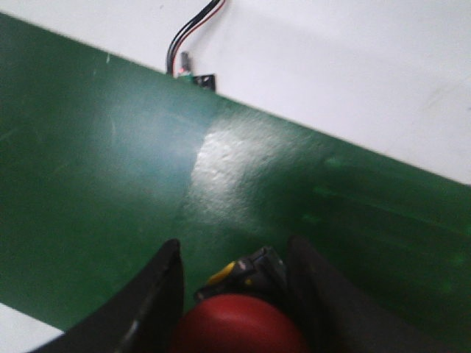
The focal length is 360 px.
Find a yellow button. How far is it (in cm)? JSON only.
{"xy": [223, 273], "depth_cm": 13.2}
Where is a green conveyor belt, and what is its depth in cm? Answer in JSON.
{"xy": [125, 158], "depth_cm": 19.6}
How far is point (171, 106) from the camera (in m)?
0.19
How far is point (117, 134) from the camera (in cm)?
19.7
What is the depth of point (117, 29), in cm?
26.6
